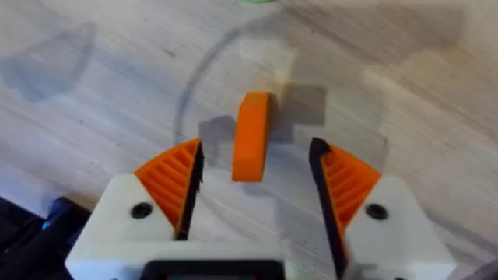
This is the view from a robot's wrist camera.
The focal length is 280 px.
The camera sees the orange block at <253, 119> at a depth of 7.6 inches.
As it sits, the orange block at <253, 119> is 3.4 inches tall.
